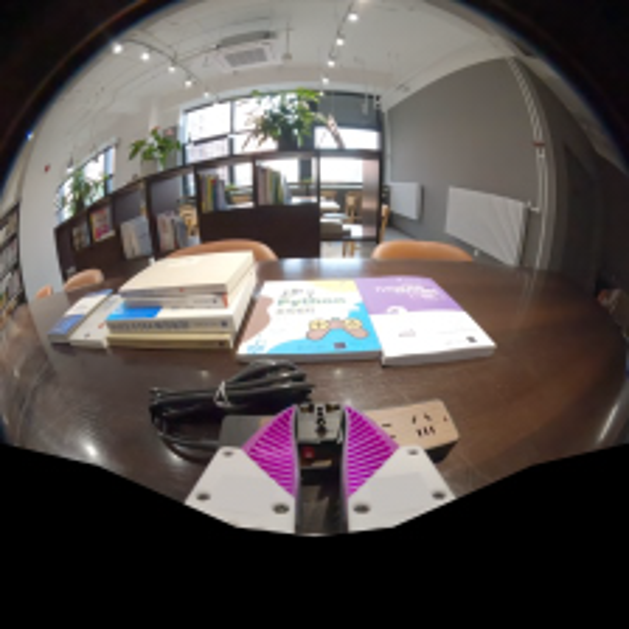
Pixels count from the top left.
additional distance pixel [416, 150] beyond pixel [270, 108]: 237 cm
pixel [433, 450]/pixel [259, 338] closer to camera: Pixel [433, 450]
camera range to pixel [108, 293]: 50 cm
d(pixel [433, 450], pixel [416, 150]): 496 cm
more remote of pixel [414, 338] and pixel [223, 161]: Pixel [223, 161]
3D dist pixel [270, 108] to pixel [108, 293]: 149 cm
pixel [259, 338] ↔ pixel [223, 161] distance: 146 cm
